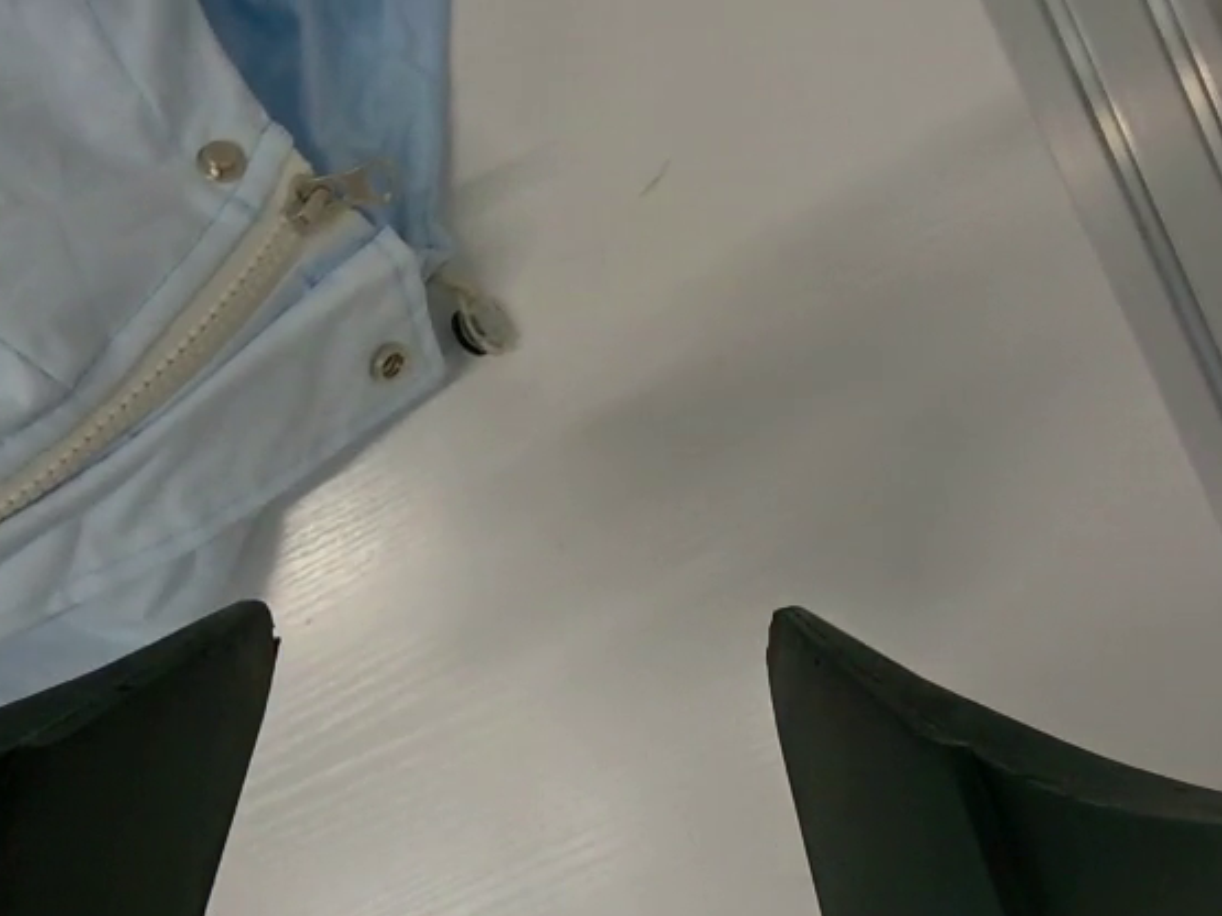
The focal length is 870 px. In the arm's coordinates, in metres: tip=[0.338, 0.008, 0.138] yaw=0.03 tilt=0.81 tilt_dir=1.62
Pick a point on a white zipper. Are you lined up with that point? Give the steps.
White zipper: at (113, 401)
Where the gripper would land if lowered vertically: (545, 553)
Error right in the picture ≈ -0.097 m
Error up in the picture ≈ 0.042 m
Picture right, in the arm's axes = (cos(yaw), sin(yaw)) = (cos(0.03), sin(0.03)) = (1.000, 0.030)
Picture up, in the arm's axes = (-sin(yaw), cos(yaw)) = (-0.030, 1.000)
Move = error right × picture right + error up × picture up = -0.097 × (1.000, 0.030) + 0.042 × (-0.030, 1.000) = (-0.098, 0.039) m
Target = tip + move = (0.338, 0.008) + (-0.098, 0.039) = (0.240, 0.047) m
Length of the move = √((-0.098)² + 0.039²) = 0.105 m
Lined up (within 0.02 m)? 0.105 ≥ 0.02, so no
